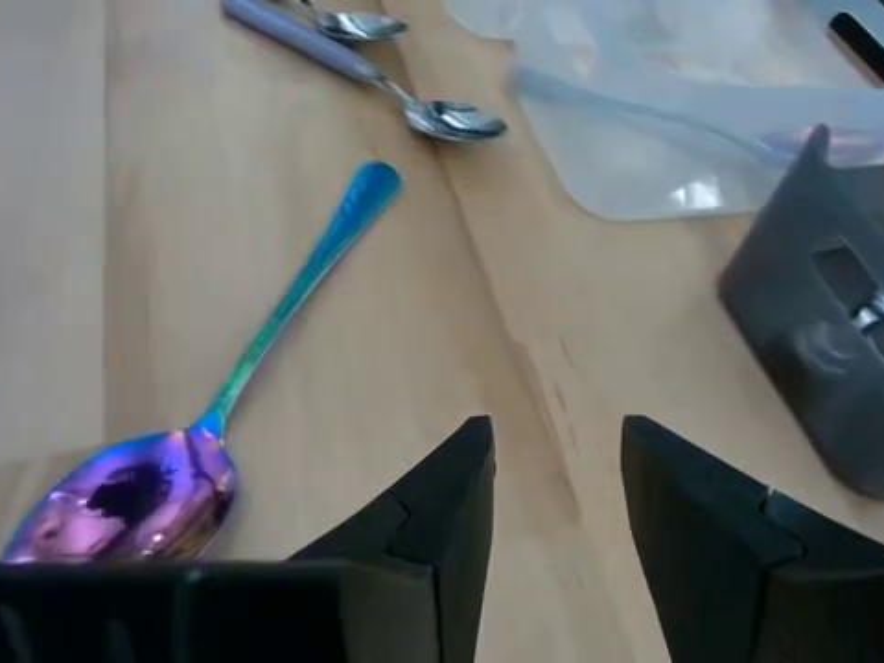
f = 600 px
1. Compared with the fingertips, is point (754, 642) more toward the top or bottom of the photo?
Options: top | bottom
bottom
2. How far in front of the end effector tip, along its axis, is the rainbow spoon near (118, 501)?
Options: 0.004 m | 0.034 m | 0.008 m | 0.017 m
0.034 m
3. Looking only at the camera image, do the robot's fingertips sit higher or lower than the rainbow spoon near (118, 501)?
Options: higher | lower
higher
